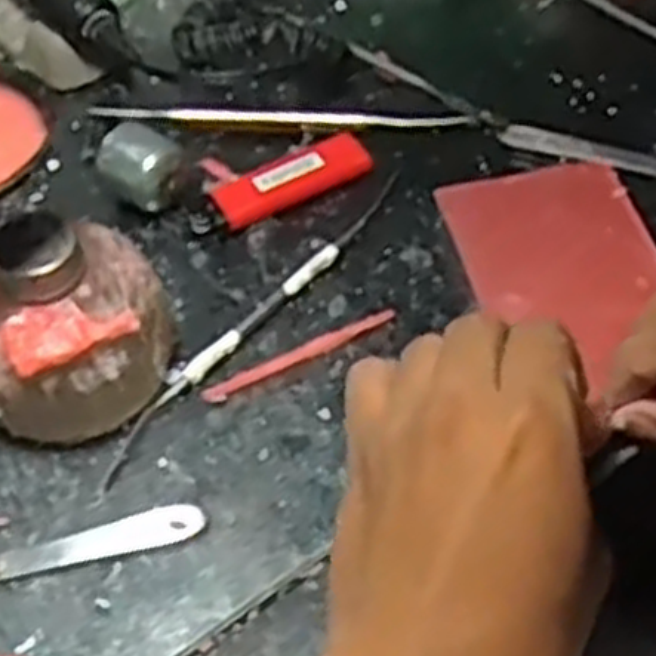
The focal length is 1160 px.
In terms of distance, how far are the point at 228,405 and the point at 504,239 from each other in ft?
0.420

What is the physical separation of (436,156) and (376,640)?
24.5 cm

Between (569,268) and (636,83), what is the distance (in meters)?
0.120

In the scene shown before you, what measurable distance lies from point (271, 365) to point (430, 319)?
0.064m

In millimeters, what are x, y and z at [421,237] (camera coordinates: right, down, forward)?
(37, -36, 466)

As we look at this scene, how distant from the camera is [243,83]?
529 mm

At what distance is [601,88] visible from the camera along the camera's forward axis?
0.518m

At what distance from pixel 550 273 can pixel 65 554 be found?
0.207m

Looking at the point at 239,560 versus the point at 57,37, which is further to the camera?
the point at 57,37

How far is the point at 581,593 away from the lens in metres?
0.335

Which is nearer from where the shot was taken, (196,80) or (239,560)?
(239,560)

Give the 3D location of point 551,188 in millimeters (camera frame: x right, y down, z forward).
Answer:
(91, -57, 474)

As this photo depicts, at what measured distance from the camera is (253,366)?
0.430 metres

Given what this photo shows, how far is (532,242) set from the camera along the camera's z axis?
45.6 centimetres

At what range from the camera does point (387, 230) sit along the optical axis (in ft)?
1.545

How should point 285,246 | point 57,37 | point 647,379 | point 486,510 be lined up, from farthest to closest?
point 57,37
point 285,246
point 647,379
point 486,510

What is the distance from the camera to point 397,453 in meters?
0.344

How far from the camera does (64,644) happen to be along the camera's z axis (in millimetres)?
364

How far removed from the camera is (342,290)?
1.488 ft

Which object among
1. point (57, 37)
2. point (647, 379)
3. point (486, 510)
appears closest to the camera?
point (486, 510)

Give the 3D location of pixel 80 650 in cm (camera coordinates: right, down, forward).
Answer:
(-7.8, 10.2, 36.3)

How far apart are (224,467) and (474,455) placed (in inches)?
4.44

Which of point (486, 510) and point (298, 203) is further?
point (298, 203)
